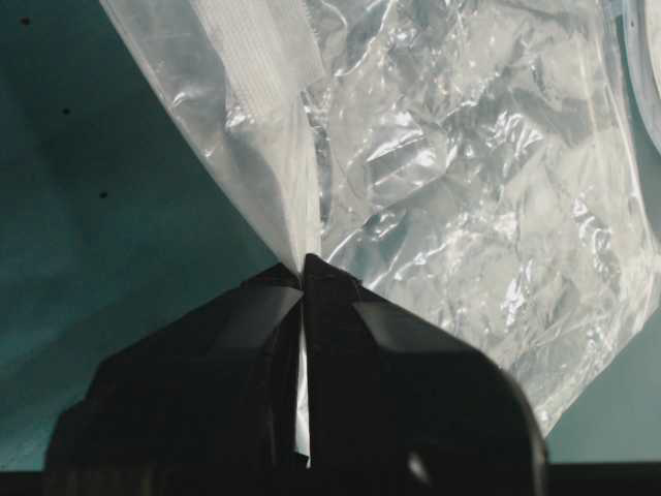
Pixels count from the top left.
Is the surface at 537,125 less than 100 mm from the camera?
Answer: No
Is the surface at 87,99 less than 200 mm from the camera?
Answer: Yes
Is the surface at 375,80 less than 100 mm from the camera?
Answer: No
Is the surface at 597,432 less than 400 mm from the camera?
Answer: Yes
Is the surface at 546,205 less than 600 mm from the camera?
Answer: Yes
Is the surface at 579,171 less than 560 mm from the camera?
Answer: Yes
